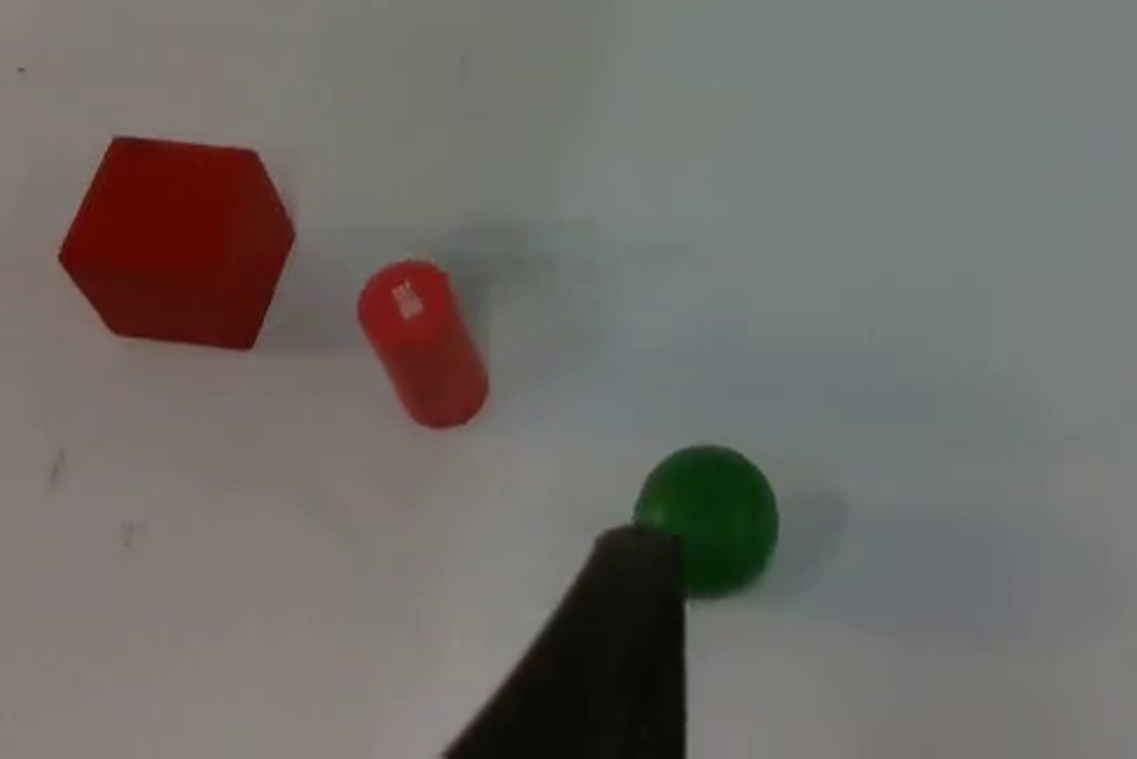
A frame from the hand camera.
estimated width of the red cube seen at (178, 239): 6.8 cm
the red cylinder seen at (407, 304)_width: 2.6 cm
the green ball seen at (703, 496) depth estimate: 41.1 cm
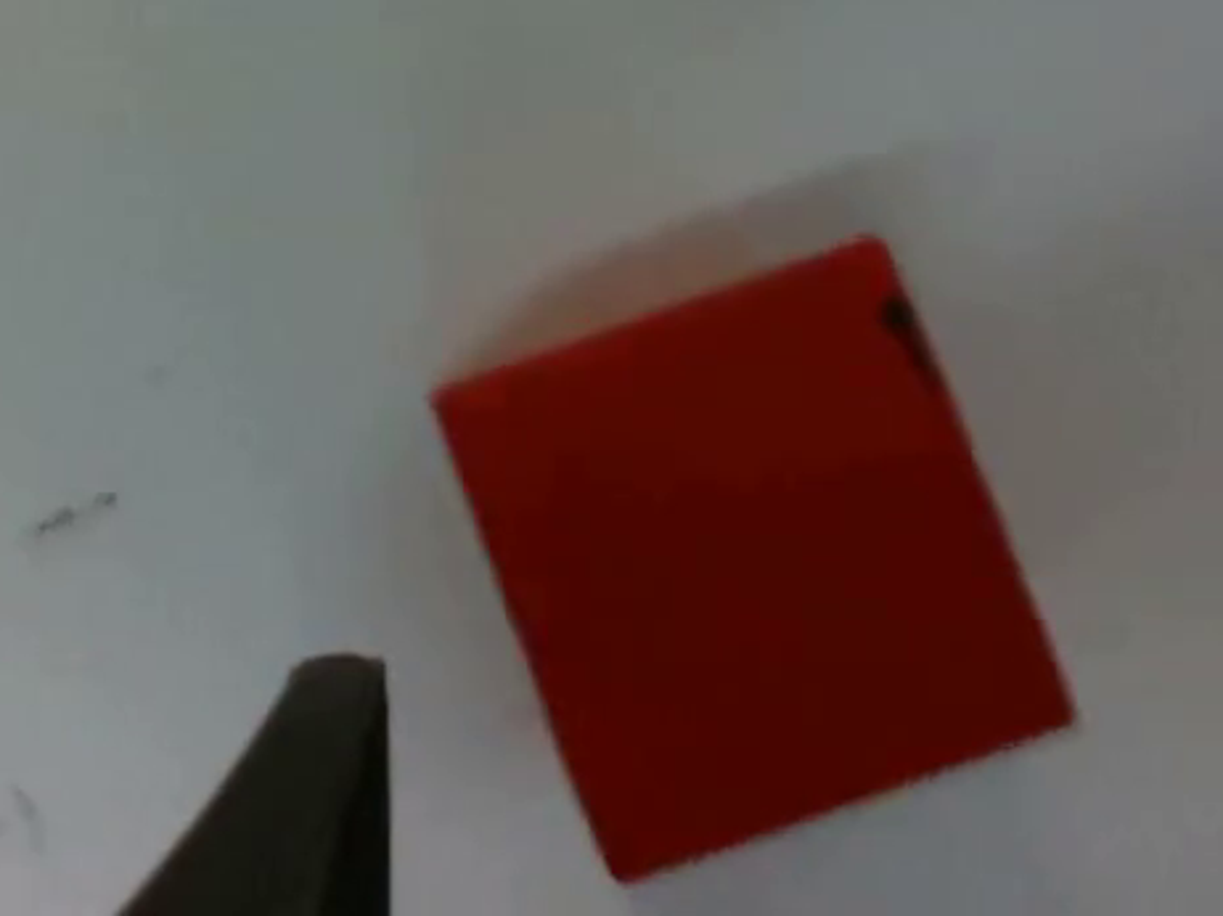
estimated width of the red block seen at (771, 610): 4.8 cm
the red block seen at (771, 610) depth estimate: 15.8 cm
